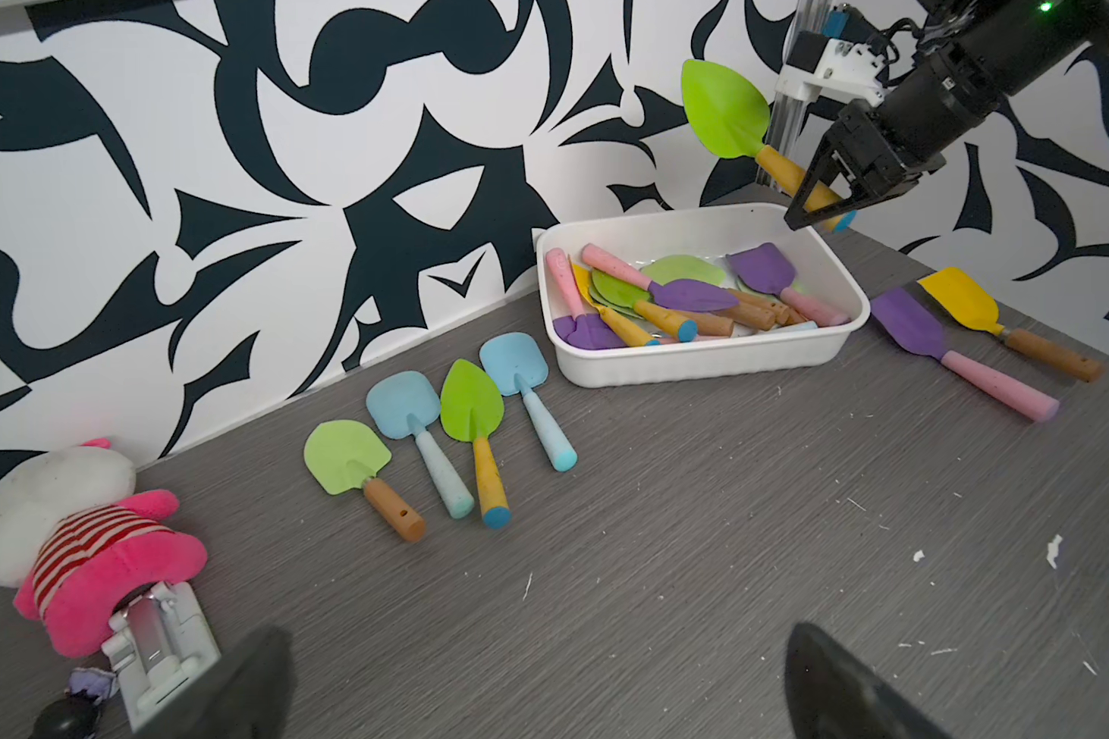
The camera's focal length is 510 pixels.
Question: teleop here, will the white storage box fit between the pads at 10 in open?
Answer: No.

